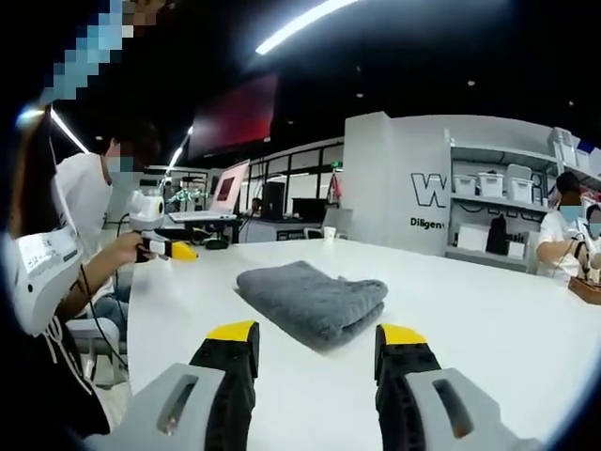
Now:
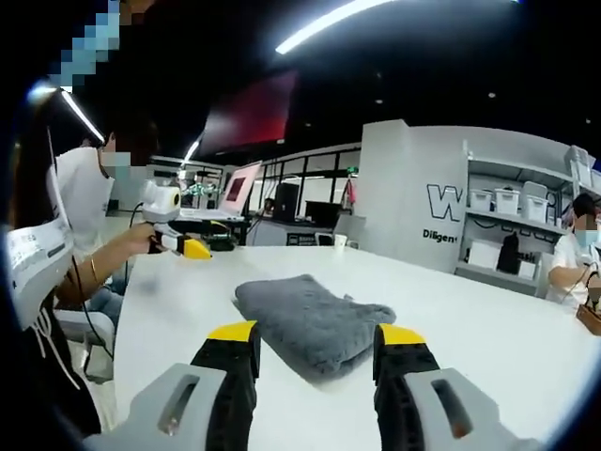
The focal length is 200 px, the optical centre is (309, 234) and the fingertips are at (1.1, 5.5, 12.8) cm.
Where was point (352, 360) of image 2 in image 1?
[352, 326]
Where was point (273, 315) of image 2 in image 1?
[275, 296]
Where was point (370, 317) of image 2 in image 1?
[364, 290]
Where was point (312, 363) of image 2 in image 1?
[316, 331]
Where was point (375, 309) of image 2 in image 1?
[367, 284]
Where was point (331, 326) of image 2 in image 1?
[330, 300]
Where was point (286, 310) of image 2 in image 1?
[287, 292]
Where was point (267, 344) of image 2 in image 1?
[272, 321]
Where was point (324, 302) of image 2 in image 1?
[320, 281]
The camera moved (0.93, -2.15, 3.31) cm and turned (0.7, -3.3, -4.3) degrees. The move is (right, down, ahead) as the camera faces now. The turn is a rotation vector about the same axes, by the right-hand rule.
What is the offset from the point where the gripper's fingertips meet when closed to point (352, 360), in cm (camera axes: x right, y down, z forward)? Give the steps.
In image 1: (352, 326)
Lens distortion: too large to triangulate
Estimated depth ≈ 22.5 cm
Right of the camera ≈ 5.8 cm
Down from the camera ≈ 16.9 cm
Offset = (right, down, depth) - fingertips = (5.8, 16.9, 22.5) - (1.1, 5.5, 12.8) = (4.7, 11.4, 9.7) cm
Would the fingertips close on that exact spot? no
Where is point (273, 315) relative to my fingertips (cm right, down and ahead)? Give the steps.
In image 1: (275, 296)
Lens distortion: too large to triangulate
Estimated depth ≈ 27.8 cm
Right of the camera ≈ -5.3 cm
Down from the camera ≈ 12.1 cm
Offset = (right, down, depth) - fingertips = (-5.3, 12.1, 27.8) - (1.1, 5.5, 12.8) = (-6.4, 6.6, 15.0) cm
Would the fingertips close on that exact spot? no
